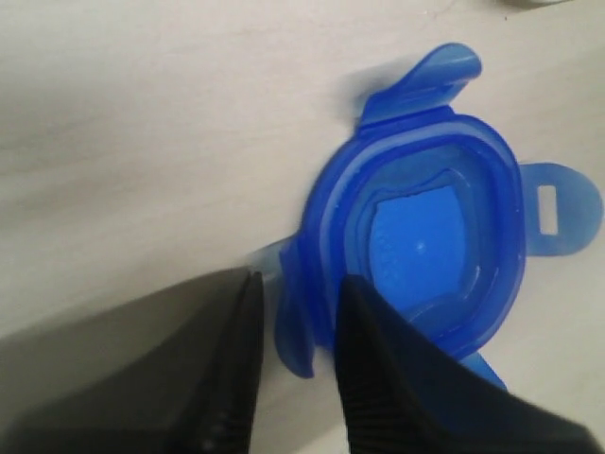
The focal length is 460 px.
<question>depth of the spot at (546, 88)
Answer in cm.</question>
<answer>16.1</answer>
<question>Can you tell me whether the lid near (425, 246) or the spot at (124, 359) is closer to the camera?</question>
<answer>spot at (124, 359)</answer>
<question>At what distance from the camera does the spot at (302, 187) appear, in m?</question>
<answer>0.124</answer>
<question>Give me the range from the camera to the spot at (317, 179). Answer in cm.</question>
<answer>12.5</answer>
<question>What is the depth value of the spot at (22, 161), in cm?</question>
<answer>9.5</answer>
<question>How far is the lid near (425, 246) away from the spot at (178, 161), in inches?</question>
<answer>2.9</answer>
